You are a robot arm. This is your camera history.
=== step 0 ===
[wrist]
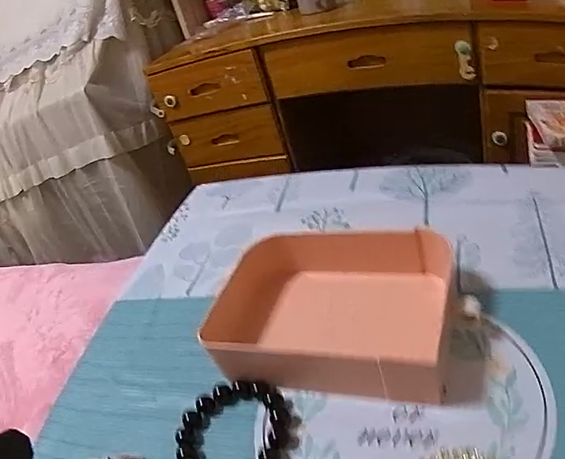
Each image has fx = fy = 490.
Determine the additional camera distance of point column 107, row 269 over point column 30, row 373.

16.9 cm

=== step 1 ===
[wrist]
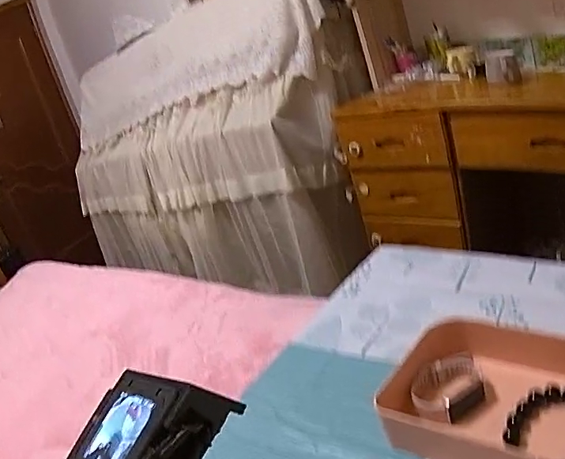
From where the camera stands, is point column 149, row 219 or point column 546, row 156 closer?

point column 546, row 156

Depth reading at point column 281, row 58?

140.8 cm

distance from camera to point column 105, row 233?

239.3 cm

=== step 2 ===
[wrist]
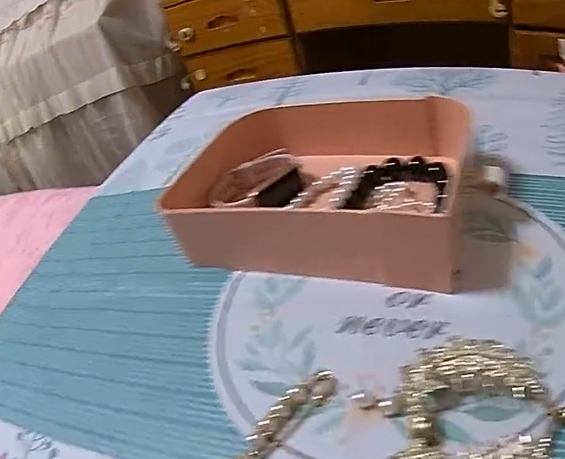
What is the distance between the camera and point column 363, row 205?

29.9 cm

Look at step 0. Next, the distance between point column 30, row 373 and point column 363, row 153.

114.8 cm

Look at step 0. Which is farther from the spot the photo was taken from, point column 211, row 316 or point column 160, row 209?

point column 160, row 209

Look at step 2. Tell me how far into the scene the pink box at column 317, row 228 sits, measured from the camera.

24.0 cm

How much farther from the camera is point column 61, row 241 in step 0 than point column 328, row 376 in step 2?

139.4 cm

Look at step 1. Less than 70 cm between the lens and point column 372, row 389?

yes

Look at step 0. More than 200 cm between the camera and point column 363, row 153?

no

